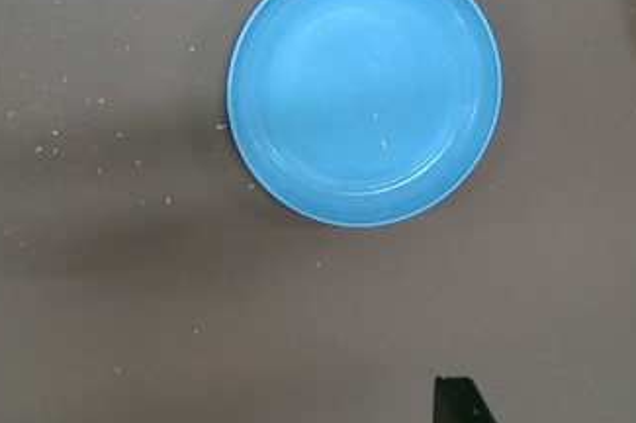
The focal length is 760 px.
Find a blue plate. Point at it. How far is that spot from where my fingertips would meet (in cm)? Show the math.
Where the fingertips would meet: at (213, 393), depth ≈ 16.4 cm
Blue plate: at (364, 73), depth ≈ 55.5 cm
Forward = object depth - fingertip depth = 55.5 - 16.4 = 39.1 cm
Right of the fingertips ≈ 8.6 cm
Down from the fingertips ≈ -8.6 cm
Total distance = √(forward² + right² + down²) = √(39.1² + 8.6² + (-8.6)²) = 40.9 cm
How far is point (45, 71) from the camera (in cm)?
53.9
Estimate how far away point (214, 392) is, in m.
0.595
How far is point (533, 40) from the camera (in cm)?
56.8
